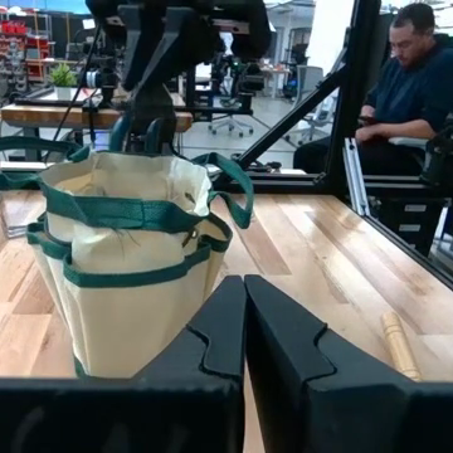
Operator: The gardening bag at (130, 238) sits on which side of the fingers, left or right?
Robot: Left.
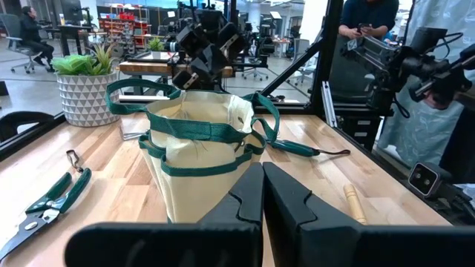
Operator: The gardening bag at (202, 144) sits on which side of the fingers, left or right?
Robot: Left.
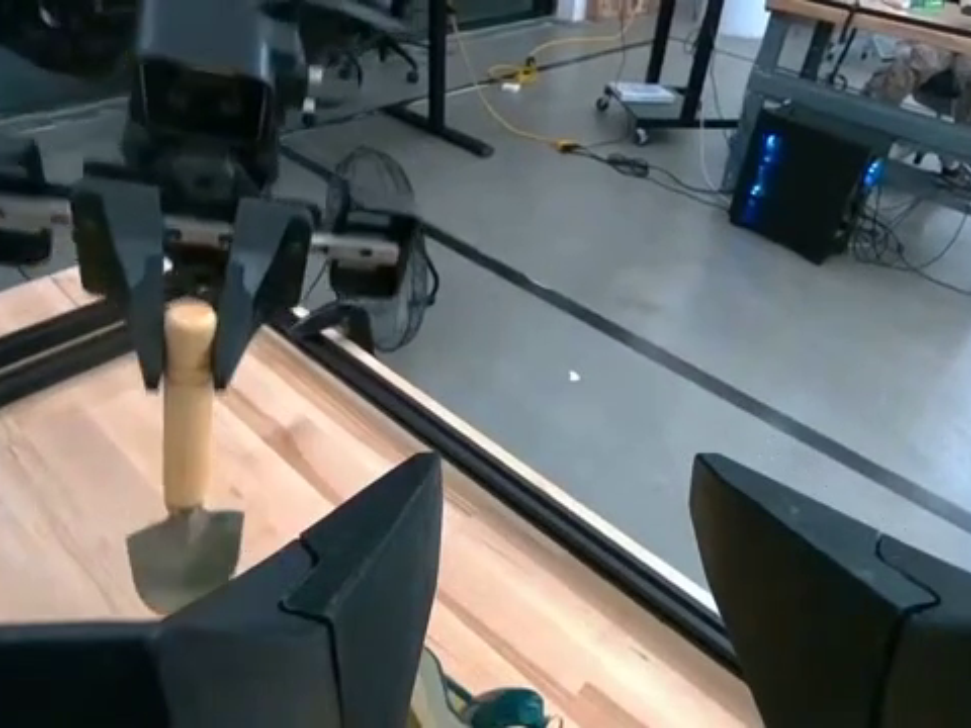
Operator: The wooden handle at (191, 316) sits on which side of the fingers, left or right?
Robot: Left.
